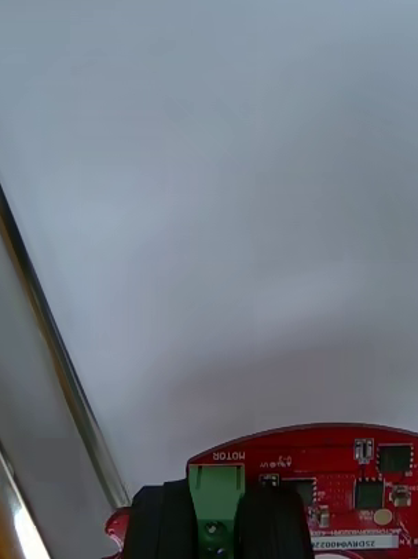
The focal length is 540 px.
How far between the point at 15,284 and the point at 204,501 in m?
0.070

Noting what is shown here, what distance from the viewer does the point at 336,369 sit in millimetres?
152

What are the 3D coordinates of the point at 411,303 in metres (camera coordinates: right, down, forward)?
(0.056, 0.007, 0.148)

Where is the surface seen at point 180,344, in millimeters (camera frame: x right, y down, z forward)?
(-7, 17, 145)

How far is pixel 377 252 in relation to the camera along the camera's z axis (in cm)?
14.3

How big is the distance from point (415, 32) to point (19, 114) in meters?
0.096

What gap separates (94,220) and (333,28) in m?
0.074

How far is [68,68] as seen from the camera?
0.121 m

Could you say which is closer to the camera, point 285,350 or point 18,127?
point 18,127

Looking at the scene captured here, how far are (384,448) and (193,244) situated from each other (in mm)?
64

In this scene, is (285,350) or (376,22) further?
(285,350)

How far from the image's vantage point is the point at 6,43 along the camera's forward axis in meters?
0.118

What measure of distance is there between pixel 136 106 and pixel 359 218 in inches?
2.47

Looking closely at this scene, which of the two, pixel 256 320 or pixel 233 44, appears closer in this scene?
pixel 233 44

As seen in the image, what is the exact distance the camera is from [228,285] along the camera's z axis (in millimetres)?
141

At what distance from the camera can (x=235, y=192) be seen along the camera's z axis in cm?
13.4

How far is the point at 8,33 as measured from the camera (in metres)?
0.118

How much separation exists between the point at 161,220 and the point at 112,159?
0.063ft

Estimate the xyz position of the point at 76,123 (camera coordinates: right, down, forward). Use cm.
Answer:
(-3.1, -3.7, 12.5)

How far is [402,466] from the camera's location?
108 mm

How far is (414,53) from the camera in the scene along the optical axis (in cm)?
12.8
